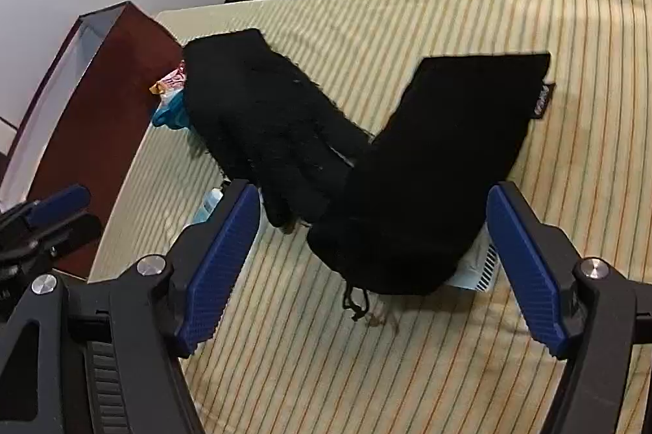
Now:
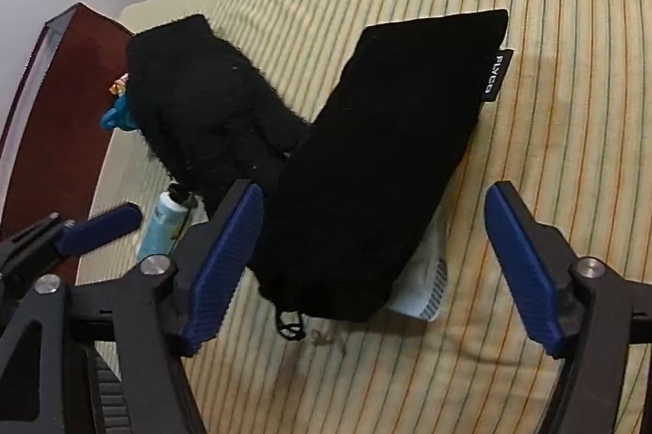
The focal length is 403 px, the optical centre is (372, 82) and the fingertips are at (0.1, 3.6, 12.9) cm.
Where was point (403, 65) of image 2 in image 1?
[458, 92]
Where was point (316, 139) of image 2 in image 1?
[379, 149]
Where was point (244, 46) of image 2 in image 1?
[300, 63]
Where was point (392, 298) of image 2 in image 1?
[451, 276]
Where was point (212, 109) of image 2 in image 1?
[274, 116]
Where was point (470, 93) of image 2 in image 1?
[517, 117]
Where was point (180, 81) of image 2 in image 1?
[239, 88]
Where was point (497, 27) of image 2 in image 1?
[541, 66]
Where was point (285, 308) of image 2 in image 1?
[356, 285]
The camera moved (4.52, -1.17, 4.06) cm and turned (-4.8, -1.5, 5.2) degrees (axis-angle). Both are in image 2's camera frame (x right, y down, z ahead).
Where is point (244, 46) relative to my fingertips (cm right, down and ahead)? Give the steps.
In image 1: (300, 63)
Lens distortion: too large to triangulate
Depth ≈ 31.1 cm
Right of the camera ≈ -10.3 cm
Down from the camera ≈ -2.9 cm
From the fingertips = (right, down, depth) - fingertips = (-10.3, -2.9, 31.1) - (0.1, 3.6, 12.9) = (-10.4, -6.5, 18.2) cm
Between the fingers? no
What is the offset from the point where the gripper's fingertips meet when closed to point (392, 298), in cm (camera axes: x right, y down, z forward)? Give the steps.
In image 1: (451, 276)
Lens distortion: too large to triangulate
Depth ≈ 15.4 cm
Right of the camera ≈ 0.8 cm
Down from the camera ≈ 9.2 cm
From the fingertips = (right, down, depth) - fingertips = (0.8, 9.2, 15.4) - (0.1, 3.6, 12.9) = (0.7, 5.6, 2.5) cm
Between the fingers? no
